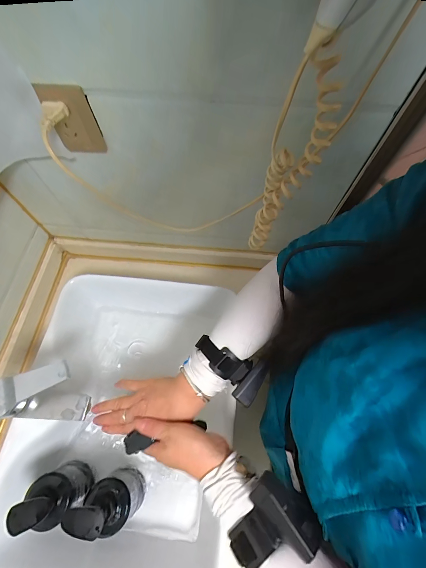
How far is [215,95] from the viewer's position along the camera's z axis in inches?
12.55

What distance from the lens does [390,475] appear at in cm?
16.3

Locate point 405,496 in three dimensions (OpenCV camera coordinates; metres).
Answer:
(0.112, 0.123, 0.152)

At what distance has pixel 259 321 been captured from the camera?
0.343 m

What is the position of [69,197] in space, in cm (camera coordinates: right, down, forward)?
(-28.4, -17.0, 51.7)

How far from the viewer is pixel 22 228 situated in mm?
581

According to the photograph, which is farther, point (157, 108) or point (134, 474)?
point (134, 474)

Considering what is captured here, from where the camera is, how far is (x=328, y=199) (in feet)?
1.508

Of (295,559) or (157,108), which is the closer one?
(295,559)

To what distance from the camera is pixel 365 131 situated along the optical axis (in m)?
0.335

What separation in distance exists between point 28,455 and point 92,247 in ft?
1.472

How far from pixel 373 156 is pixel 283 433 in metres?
0.403

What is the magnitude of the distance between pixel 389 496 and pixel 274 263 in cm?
24.9

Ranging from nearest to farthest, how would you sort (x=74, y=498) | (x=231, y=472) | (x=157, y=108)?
(x=231, y=472) < (x=157, y=108) < (x=74, y=498)

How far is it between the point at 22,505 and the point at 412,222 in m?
0.540

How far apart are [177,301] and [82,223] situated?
0.924 ft

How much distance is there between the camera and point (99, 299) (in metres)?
0.561

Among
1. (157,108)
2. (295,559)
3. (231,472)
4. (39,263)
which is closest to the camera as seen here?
(295,559)

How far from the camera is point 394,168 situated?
1.498 feet

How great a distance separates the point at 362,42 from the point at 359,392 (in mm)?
291

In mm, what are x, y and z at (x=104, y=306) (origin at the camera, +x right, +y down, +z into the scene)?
(-237, 49, 574)

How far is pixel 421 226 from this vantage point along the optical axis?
19.8 centimetres
